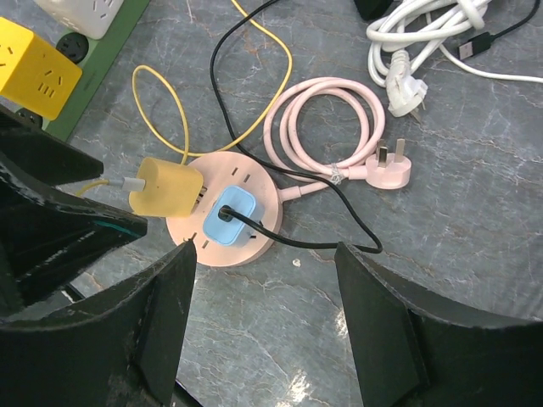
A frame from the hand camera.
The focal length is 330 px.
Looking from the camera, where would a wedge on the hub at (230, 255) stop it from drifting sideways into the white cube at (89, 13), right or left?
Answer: left
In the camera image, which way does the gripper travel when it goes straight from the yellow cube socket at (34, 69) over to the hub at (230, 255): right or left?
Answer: right
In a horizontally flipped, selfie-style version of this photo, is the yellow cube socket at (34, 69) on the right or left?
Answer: right
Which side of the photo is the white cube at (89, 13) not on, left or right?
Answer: right
